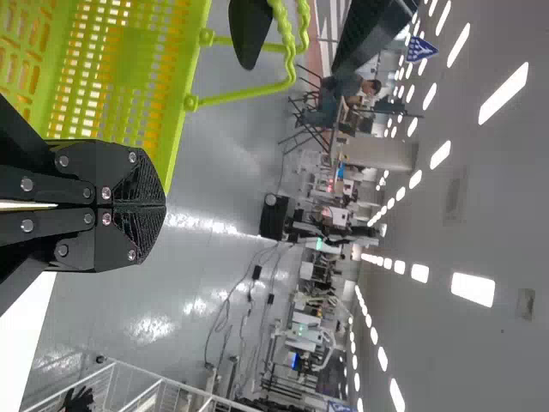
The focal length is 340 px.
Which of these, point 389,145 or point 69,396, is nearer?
point 69,396

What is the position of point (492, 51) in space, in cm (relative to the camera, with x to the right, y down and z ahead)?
(307.6, -218.9, 480.2)

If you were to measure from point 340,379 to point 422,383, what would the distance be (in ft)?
17.206

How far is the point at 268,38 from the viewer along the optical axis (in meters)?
3.489

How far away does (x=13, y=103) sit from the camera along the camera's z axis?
1.292 feet

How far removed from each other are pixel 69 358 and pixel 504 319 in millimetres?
3497

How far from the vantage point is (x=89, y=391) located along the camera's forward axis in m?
1.525

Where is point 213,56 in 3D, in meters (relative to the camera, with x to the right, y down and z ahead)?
(-0.477, -1.084, 2.463)

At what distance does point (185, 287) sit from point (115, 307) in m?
0.842

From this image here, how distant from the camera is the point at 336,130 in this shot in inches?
178.26

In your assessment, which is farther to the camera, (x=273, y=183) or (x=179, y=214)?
(x=273, y=183)

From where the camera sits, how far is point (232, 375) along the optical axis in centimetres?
438.1

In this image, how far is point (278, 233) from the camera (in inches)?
173.57

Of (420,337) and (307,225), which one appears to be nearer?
(307,225)

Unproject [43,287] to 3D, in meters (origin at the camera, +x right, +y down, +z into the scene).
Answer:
(-0.362, 0.130, 0.515)

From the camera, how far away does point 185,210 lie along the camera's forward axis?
2428mm

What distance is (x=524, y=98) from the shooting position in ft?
11.881

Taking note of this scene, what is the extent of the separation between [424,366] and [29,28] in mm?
5926

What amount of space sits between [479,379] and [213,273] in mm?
2887

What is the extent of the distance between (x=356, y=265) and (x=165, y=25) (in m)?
9.834

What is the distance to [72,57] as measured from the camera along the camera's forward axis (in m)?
0.424

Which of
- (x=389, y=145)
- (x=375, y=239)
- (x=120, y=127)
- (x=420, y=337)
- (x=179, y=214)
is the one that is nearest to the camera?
(x=120, y=127)

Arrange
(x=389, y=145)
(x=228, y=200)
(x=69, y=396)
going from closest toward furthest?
(x=69, y=396) < (x=228, y=200) < (x=389, y=145)
